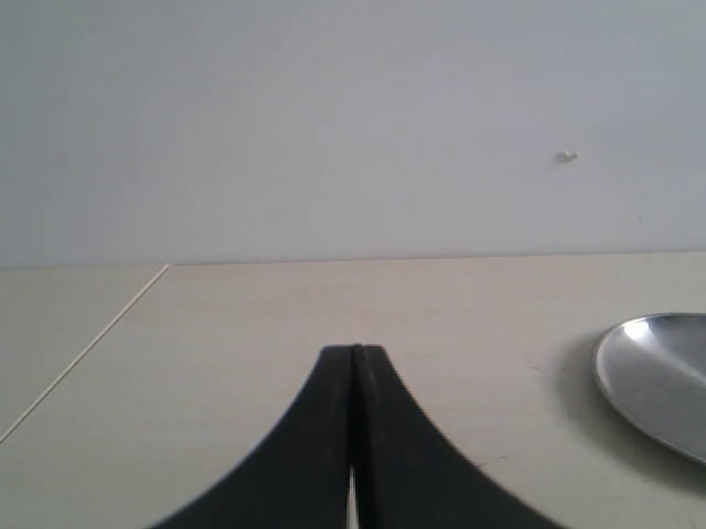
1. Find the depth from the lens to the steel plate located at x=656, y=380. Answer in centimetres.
44.1
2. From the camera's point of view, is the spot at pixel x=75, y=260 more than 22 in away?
yes
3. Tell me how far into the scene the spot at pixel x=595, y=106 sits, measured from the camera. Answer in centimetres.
59.8
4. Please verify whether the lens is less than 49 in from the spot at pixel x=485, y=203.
yes
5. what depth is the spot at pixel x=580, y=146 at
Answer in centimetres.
62.0
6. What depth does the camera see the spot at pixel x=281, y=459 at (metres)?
0.073
